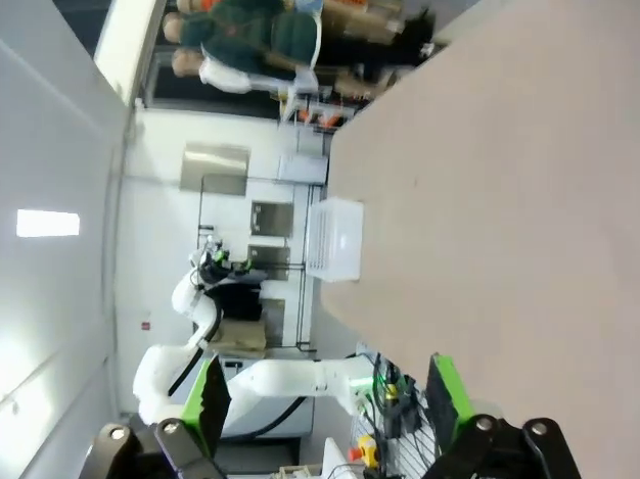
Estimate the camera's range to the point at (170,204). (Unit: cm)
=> 398.8cm.
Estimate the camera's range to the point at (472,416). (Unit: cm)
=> 10.2cm.
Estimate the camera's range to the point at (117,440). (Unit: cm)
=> 8.3cm.
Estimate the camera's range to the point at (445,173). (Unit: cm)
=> 57.7cm.
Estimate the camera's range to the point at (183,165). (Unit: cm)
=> 401.6cm.
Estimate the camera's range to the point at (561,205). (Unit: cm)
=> 34.5cm.
